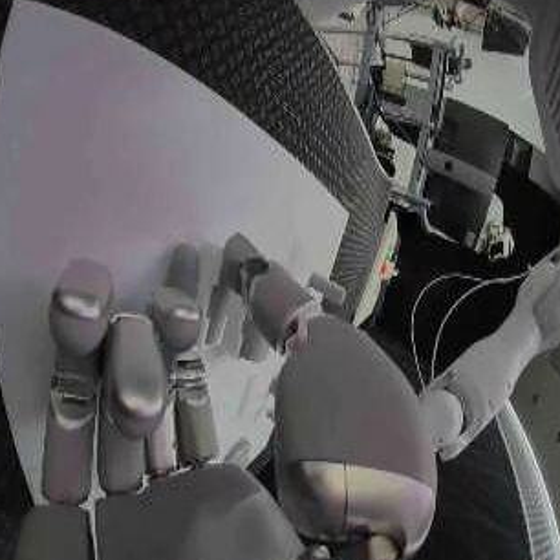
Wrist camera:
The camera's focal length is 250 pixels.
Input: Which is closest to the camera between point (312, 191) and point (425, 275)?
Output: point (312, 191)
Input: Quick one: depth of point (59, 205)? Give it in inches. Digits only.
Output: 2.5
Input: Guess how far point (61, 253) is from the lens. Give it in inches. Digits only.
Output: 2.7
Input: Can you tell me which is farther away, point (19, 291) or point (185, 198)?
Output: point (185, 198)
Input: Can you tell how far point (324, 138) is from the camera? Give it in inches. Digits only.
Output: 9.2
